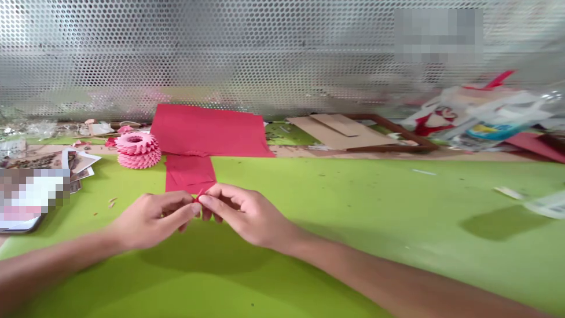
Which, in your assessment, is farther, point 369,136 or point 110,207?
point 369,136

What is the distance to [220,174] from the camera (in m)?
0.40

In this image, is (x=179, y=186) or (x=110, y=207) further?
(x=179, y=186)

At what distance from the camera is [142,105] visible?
0.62m

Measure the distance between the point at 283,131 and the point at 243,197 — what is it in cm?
47.7

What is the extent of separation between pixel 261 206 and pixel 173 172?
219 millimetres

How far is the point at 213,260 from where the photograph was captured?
231 millimetres

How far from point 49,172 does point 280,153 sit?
2.793 feet

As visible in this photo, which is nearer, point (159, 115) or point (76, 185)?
point (76, 185)

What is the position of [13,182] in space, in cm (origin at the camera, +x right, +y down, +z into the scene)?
(-48.4, 6.2, 16.0)

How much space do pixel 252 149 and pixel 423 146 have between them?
0.46 m

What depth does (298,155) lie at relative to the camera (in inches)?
22.59

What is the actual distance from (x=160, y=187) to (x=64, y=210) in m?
0.18

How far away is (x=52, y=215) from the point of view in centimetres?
16.1

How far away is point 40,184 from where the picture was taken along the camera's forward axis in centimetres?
16.5

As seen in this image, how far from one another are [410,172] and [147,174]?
23.16 inches

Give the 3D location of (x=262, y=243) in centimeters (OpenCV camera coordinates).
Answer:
(-1.7, 12.5, 22.5)

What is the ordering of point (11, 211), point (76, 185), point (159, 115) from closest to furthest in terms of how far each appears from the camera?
point (11, 211), point (76, 185), point (159, 115)

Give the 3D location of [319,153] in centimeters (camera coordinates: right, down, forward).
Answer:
(8.4, -1.8, 61.5)

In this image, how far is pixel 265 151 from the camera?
0.54 m

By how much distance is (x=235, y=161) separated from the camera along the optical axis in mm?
455

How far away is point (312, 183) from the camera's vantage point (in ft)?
1.55

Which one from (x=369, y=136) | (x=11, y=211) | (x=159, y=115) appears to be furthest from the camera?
(x=369, y=136)
